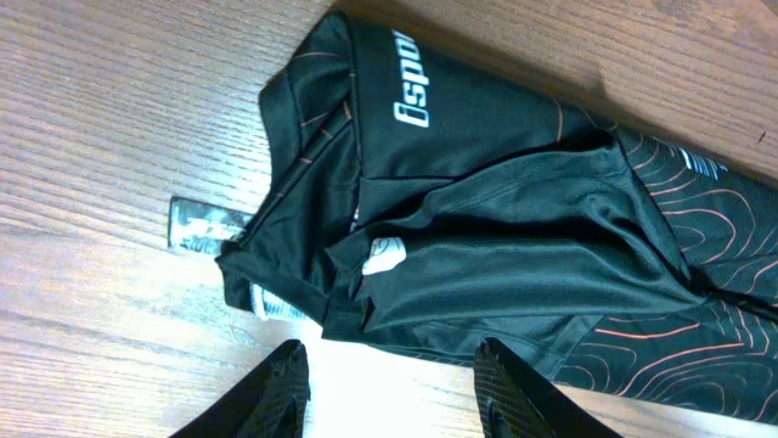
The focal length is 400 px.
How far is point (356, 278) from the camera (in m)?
0.202
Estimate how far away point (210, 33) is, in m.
0.169
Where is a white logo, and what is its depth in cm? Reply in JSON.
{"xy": [411, 114], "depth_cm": 16.2}
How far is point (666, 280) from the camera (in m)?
0.212
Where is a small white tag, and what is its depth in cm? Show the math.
Pixel: (387, 248)
Endpoints: (369, 257), (405, 249)
Size in the image = √((405 - 369)² + (257 - 249)²) = 37 px
True size ≈ 1.8 cm
Distance = focal length · true size / size in the image = 400 · 1.8 / 37 = 19.5 cm
